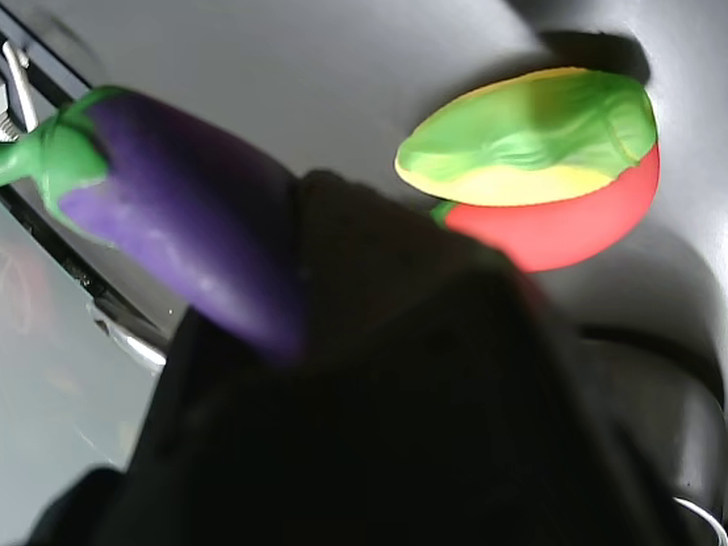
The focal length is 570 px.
Input: Tell me how far into the scene the surface at 515,175 sits, measured from the camera.
a) 0.319 m
b) 0.206 m
Output: b
Input: How much distance separates the camera from the surface at 368,113?
a) 0.272 m
b) 0.561 m
c) 0.391 m
Output: a
Input: i need the depth for the surface at 66,38
a) 0.310 m
b) 0.147 m
c) 0.655 m
d) 1.383 m
Output: a
Input: Please determine how far apart the surface at 515,175 and the surface at 693,322 are.
a) 0.039 m
b) 0.153 m
c) 0.077 m
Output: b
